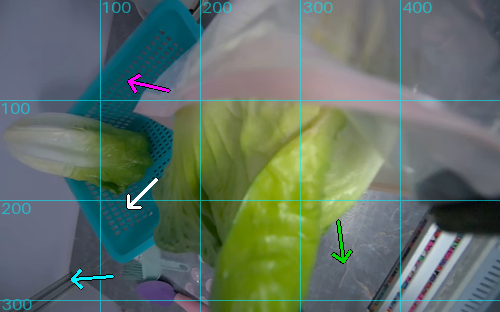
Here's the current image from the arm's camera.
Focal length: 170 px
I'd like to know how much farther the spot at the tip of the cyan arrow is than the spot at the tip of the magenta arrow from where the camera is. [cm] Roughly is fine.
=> 23
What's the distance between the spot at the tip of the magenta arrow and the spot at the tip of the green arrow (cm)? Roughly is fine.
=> 50
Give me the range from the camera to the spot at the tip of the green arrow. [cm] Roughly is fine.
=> 34
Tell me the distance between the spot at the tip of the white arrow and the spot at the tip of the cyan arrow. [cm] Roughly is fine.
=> 42
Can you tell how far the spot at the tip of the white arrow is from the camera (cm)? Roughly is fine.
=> 38
